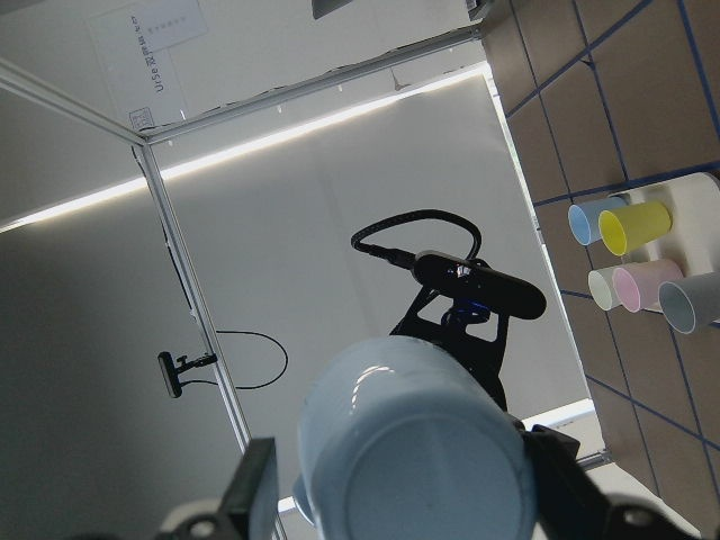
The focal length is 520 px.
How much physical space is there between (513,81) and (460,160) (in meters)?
1.19

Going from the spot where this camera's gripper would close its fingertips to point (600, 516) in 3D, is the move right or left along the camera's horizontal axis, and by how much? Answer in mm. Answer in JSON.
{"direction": "right", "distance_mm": 39}

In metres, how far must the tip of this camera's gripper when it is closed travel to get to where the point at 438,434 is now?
0.02

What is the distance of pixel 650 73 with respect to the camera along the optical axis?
74.7 cm

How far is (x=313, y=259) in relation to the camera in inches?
96.31

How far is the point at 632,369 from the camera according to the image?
43.38 inches

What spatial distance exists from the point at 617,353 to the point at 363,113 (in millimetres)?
1637

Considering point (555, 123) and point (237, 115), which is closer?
point (555, 123)

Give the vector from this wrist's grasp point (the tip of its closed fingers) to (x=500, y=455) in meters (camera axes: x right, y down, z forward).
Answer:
(0.034, 0.004, 0.013)

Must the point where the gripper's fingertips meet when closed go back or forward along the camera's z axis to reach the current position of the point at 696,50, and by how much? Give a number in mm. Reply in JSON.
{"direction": "forward", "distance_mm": 489}

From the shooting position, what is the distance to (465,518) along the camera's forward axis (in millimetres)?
175

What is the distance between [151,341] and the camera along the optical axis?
244.8cm

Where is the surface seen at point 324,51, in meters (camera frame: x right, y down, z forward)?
(-0.175, -1.018, 2.431)

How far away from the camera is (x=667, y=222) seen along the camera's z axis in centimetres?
81.1

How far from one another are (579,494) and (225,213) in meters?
2.44

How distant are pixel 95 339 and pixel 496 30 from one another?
2174mm

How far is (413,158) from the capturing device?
7.936 ft

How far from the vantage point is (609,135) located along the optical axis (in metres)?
0.91

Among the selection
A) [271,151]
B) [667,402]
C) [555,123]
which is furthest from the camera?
[271,151]

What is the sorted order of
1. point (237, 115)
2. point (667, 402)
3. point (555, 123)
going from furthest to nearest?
point (237, 115) → point (555, 123) → point (667, 402)

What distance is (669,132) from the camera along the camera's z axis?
75.1 centimetres

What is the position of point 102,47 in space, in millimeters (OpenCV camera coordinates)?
(-1205, -1034, 2422)

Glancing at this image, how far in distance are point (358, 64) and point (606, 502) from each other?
1.36 meters

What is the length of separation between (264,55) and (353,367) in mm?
2490

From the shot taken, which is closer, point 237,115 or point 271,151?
point 237,115

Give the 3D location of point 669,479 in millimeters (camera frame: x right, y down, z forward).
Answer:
(646, 441, 1093)

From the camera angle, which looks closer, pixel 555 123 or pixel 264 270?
pixel 555 123
